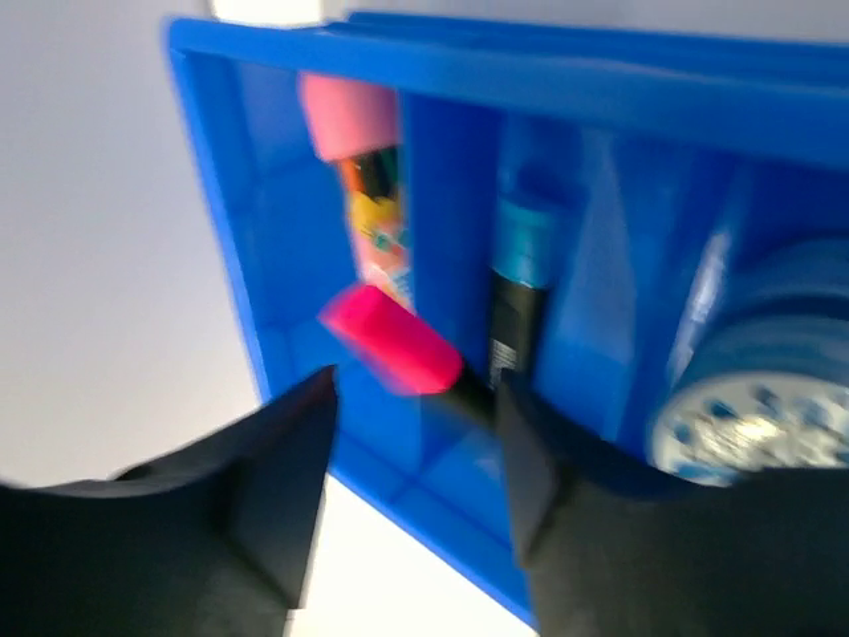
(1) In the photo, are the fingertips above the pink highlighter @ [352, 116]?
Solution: No.
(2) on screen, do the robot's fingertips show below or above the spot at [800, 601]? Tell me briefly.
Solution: In the photo, the robot's fingertips are above the spot at [800, 601].
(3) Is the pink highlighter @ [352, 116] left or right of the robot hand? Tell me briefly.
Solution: Confirmed: left.
